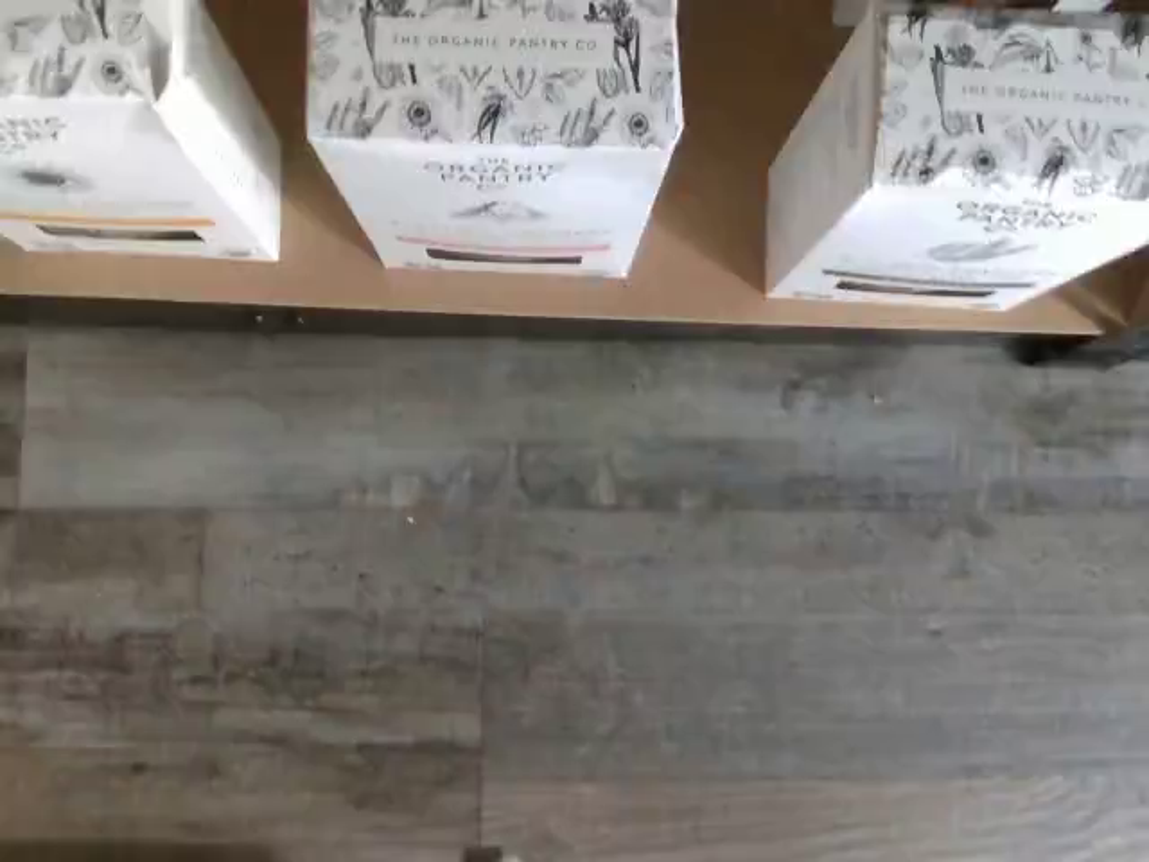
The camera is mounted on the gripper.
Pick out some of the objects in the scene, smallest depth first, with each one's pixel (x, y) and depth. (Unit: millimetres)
white patterned box: [496, 135], 354 mm
white patterned box: [963, 158], 356 mm
white patterned box: [128, 126], 366 mm
brown wooden shelf: [753, 67], 544 mm

